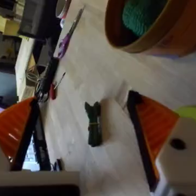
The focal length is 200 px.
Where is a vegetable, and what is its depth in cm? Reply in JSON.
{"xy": [94, 123], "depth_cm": 44.4}
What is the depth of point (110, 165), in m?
0.389
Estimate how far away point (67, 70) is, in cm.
71.7
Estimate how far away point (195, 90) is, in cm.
26.4
